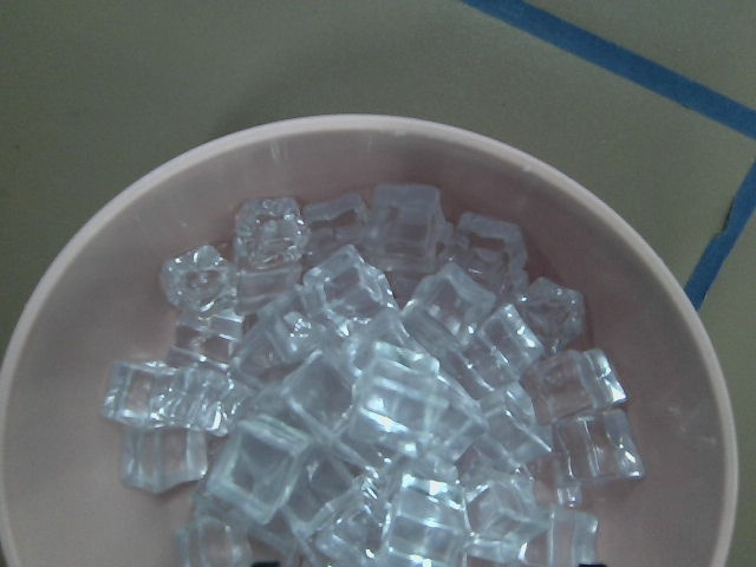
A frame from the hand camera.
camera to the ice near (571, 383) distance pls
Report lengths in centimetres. 18.2 cm.
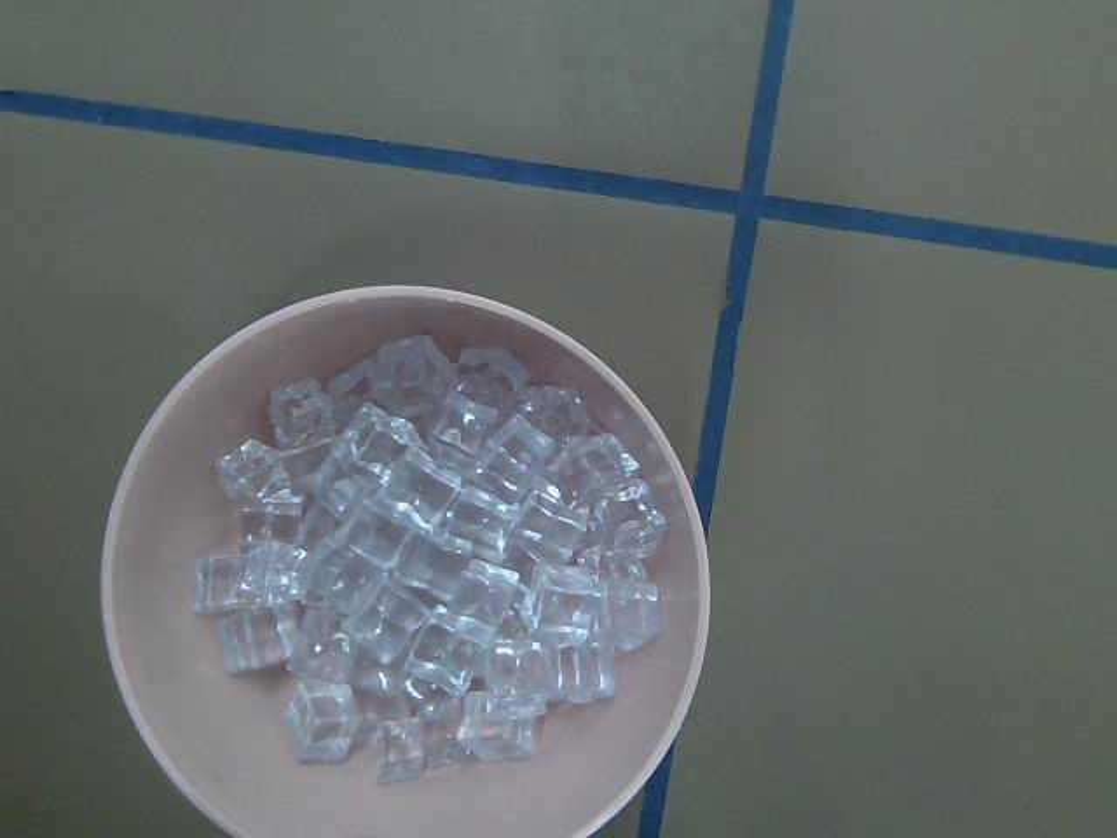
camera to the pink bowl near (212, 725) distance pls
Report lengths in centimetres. 29.5 cm.
